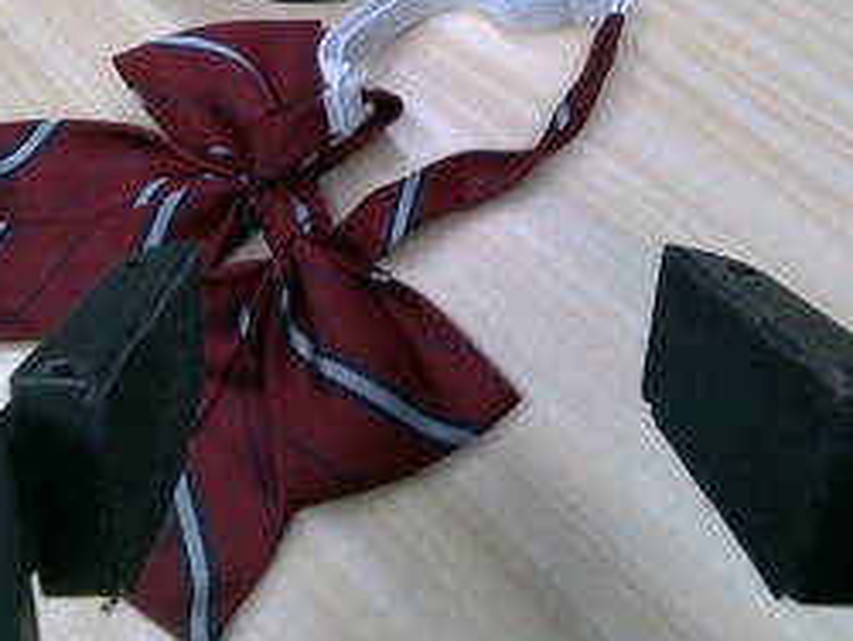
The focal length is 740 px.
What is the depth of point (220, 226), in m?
0.187
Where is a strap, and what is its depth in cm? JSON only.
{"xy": [537, 1], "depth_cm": 20.2}
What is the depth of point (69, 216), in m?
0.196
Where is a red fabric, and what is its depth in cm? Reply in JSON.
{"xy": [353, 386], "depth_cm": 16.1}
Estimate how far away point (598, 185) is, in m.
0.191
